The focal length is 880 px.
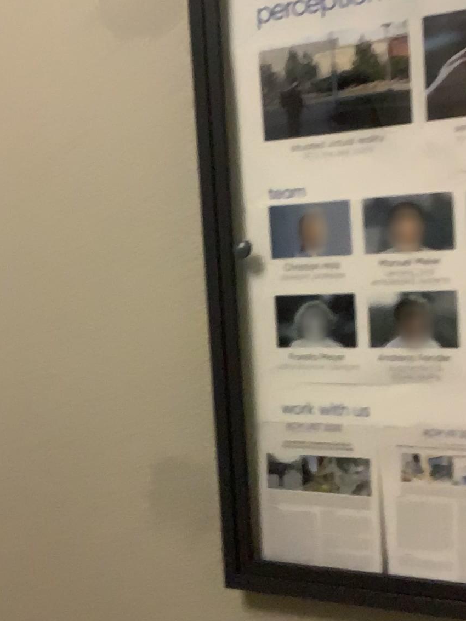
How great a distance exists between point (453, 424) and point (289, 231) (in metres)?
0.39

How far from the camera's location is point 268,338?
4.74 feet

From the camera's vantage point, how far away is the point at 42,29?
160 centimetres

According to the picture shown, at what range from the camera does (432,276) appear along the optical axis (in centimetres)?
132

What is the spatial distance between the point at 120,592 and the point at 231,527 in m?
0.32

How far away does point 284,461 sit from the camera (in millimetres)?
1452

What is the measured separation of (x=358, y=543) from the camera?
4.61 feet

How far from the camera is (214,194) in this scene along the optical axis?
147cm

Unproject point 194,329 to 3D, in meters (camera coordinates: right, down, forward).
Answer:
(-0.07, 0.03, 1.51)

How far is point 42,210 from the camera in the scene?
163 centimetres

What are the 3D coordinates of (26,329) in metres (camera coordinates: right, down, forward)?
(-0.39, 0.04, 1.68)

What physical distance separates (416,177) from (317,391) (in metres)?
0.37

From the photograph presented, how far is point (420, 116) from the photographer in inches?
51.1

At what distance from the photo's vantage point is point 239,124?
143 cm

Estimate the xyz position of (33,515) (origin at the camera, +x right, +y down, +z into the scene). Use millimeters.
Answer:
(-384, 394, 1714)
